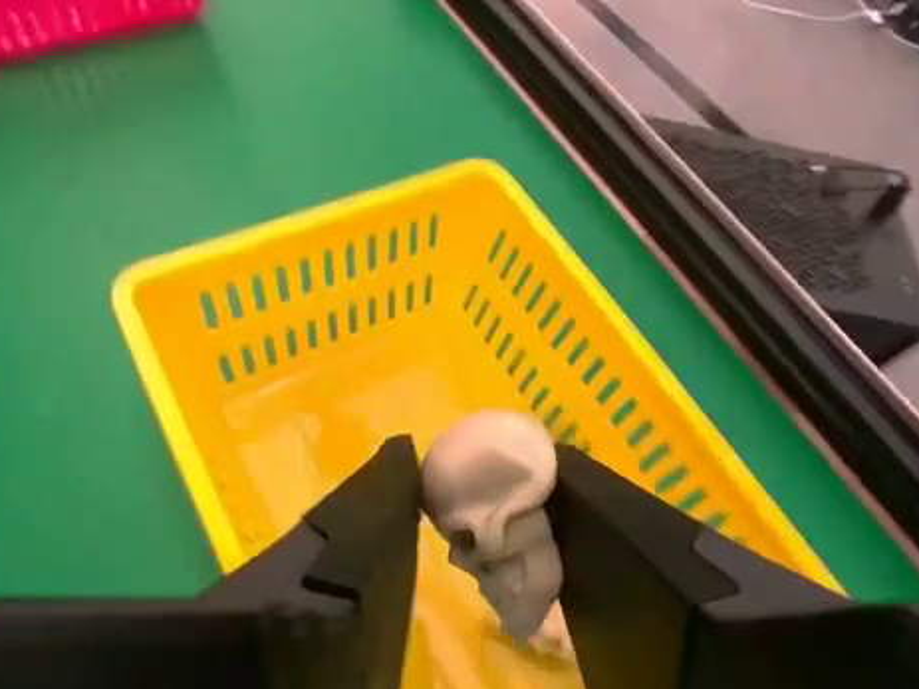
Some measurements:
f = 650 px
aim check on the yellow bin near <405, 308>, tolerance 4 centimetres Yes
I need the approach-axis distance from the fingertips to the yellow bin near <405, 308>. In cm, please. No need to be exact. Approx. 12 centimetres.
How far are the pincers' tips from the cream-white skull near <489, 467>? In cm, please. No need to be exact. The cream-white skull near <489, 467> is 2 centimetres away.
